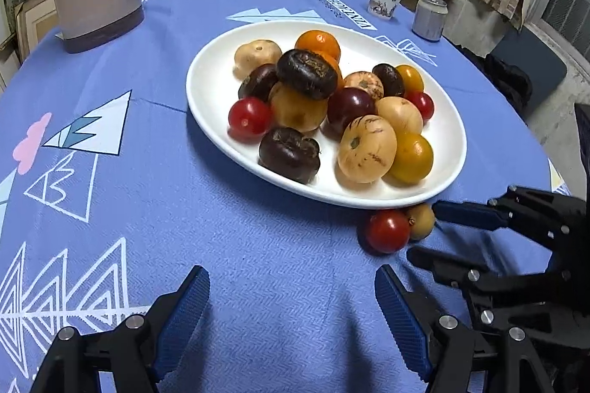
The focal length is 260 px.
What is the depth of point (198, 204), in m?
0.169
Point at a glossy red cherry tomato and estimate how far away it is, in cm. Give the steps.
Position in the image: (250, 117)
Opposite edges: (228, 117), (272, 117)
Apparent size = 272 - 228 = 44 px
True size ≈ 3.0 cm
Depth = focal length * true size / apparent size = 260 * 3.0 / 44 = 17.7 cm
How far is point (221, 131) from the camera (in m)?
0.175
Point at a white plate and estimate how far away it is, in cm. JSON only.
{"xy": [211, 83], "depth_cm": 20.5}
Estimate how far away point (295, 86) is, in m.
0.157
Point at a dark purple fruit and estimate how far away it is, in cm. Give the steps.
Position in the image: (290, 154)
Opposite edges: (262, 139), (318, 169)
Apparent size = sqrt((318 - 262)^2 + (169 - 139)^2) = 64 px
True size ≈ 4.0 cm
Depth = focal length * true size / apparent size = 260 * 4.0 / 64 = 16.2 cm
